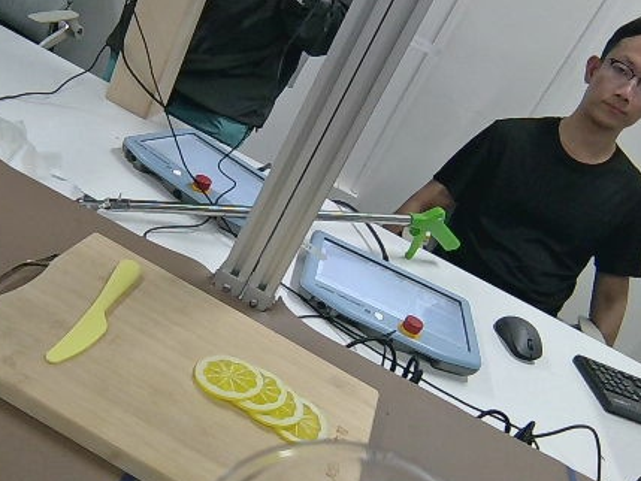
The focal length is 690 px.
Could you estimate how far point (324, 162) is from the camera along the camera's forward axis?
66.5 centimetres

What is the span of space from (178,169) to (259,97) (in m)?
0.579

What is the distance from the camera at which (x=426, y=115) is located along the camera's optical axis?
8.427 ft

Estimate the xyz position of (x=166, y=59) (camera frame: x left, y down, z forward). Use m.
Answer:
(0.293, -0.346, 1.306)

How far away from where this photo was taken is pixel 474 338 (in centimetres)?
110.4

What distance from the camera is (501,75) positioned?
97.52 inches

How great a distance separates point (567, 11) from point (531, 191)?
0.920 m

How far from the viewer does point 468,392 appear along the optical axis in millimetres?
1020

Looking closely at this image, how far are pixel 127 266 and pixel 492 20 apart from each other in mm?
2074

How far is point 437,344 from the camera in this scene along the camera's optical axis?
104.0 cm

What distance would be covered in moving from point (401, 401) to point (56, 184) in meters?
0.546

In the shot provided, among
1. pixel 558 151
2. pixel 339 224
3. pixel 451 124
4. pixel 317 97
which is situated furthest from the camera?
pixel 451 124

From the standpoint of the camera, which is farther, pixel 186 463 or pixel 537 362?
pixel 537 362

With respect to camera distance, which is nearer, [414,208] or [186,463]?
[186,463]

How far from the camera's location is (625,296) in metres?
1.854

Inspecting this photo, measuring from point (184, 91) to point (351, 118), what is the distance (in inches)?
39.31

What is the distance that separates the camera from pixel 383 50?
624 millimetres

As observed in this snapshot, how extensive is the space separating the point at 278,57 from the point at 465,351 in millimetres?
912

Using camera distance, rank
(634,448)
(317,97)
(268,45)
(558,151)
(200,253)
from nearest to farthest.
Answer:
(317,97)
(200,253)
(634,448)
(268,45)
(558,151)

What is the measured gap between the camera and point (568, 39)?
2.400 m

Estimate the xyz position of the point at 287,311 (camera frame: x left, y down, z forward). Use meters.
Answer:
(0.036, 0.077, 0.746)

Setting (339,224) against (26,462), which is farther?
(339,224)

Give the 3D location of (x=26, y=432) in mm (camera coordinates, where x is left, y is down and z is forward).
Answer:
(205, 134, 466)
